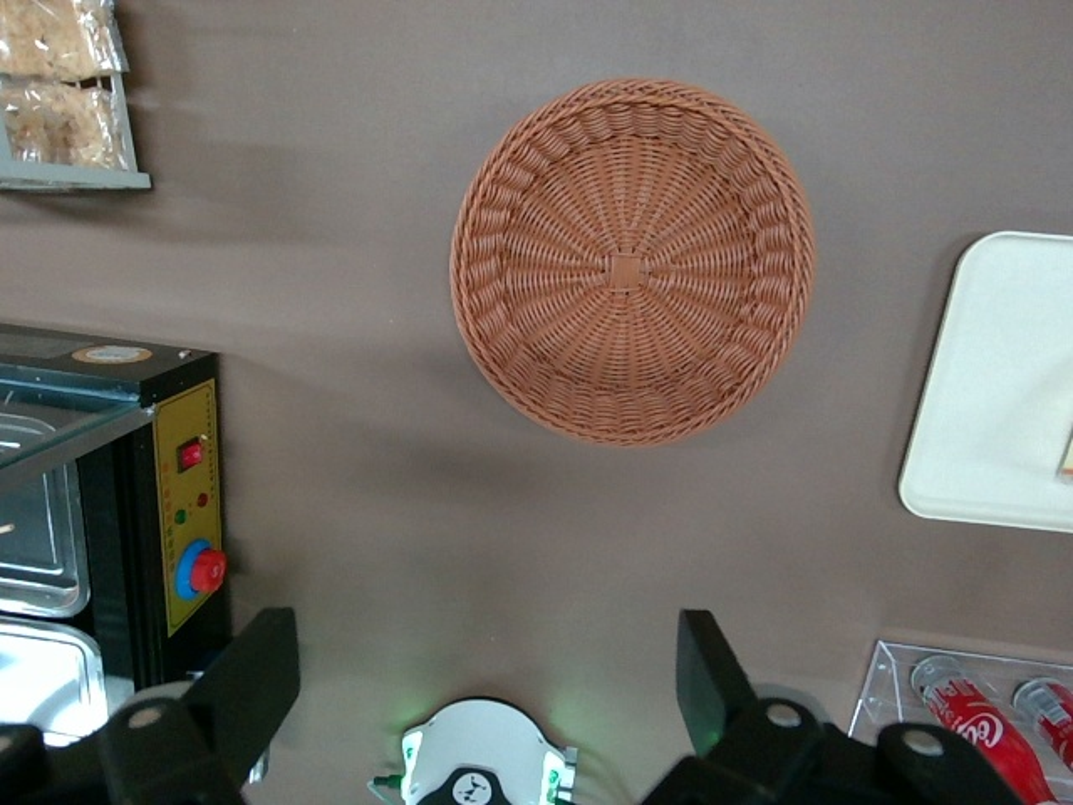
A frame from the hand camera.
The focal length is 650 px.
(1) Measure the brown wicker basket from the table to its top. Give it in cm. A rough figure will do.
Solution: It stands 6 cm high.
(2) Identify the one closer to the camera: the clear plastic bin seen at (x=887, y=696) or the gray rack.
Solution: The closer one is the gray rack.
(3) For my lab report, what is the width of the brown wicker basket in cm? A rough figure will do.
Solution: 29 cm
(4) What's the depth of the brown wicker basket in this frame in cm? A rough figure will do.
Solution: Somewhere near 56 cm.
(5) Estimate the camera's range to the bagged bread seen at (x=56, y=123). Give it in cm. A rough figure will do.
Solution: 54 cm or so.
